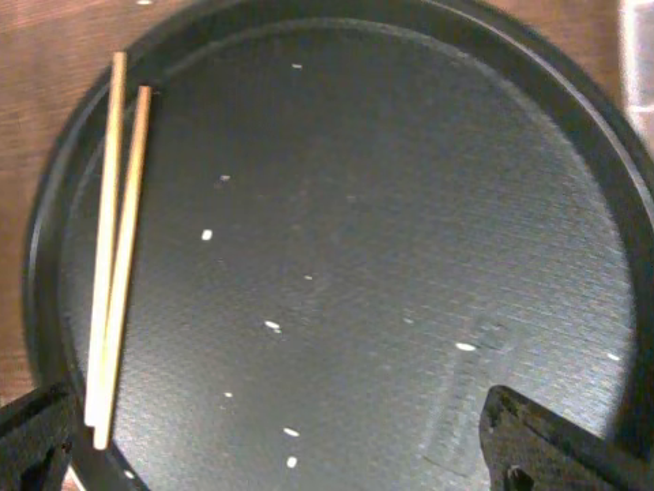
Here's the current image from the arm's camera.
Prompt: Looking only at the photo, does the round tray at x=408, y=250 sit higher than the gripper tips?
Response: Yes.

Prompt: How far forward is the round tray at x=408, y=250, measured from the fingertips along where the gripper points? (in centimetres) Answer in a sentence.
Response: Looking down the gripper's axis, the fingertips are behind the round tray by 13.6 centimeters.

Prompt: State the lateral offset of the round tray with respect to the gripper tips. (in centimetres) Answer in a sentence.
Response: The horizontal offset in the image from the tool tip to the round tray is 6.8 centimeters to the right.

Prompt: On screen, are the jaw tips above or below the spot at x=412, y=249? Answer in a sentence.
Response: In the picture, the jaw tips are below the spot at x=412, y=249.

